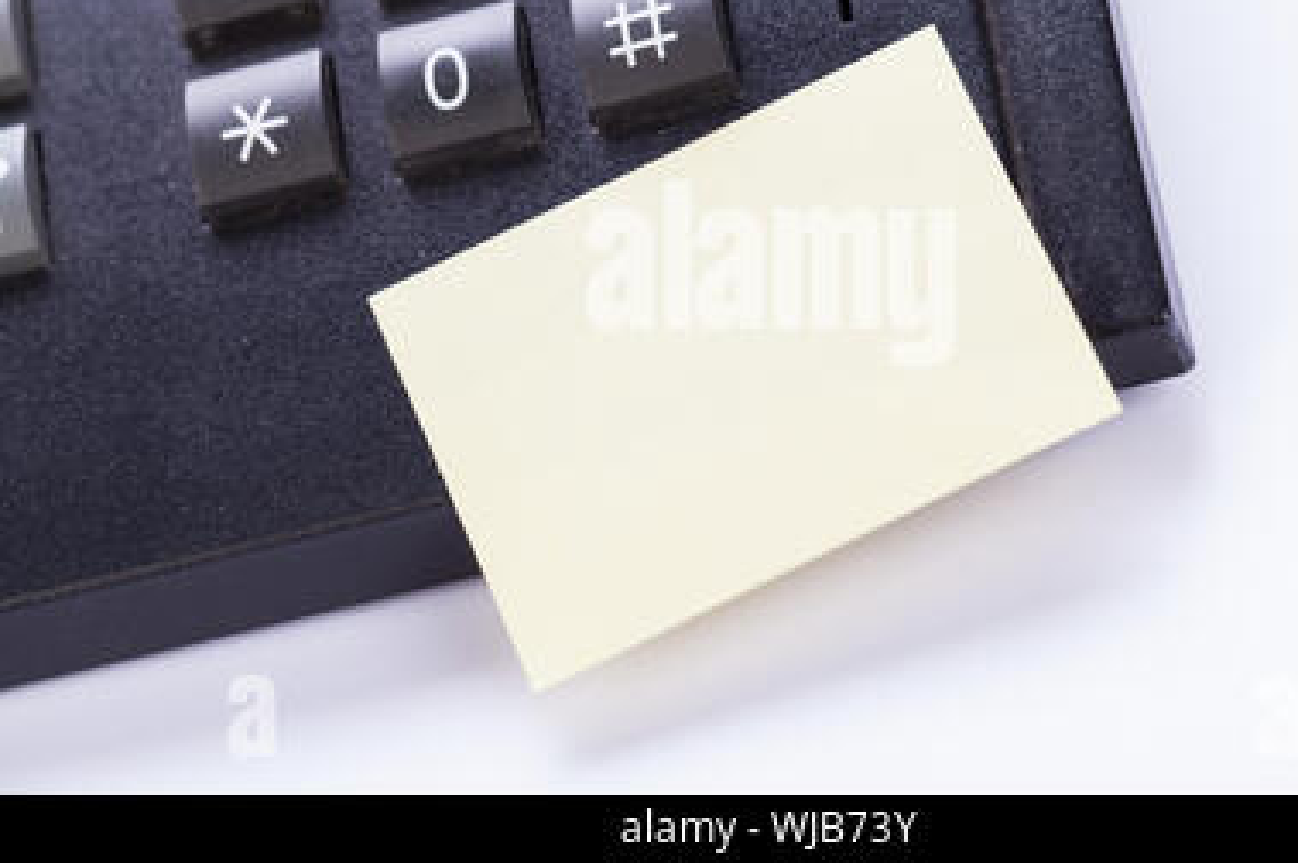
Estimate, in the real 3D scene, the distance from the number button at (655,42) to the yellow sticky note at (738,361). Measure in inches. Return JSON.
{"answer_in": 1.0}
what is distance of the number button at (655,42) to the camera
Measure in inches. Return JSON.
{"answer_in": 9.4}
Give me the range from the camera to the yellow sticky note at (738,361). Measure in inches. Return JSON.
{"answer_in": 9.3}
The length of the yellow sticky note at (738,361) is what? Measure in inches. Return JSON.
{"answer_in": 2.0}
